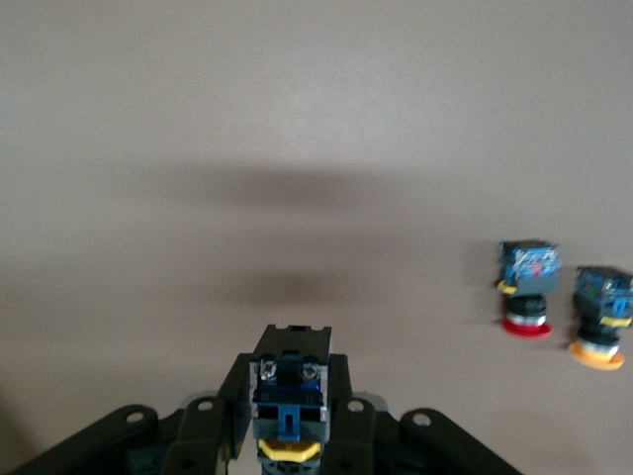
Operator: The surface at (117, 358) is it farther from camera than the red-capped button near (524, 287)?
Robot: Yep
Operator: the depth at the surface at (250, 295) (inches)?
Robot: 13.3 in
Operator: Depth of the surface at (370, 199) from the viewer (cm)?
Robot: 31.7 cm
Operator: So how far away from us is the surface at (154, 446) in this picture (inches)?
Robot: 4.2 in
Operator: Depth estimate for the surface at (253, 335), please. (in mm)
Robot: 347 mm
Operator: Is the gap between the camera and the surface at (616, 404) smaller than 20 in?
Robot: Yep
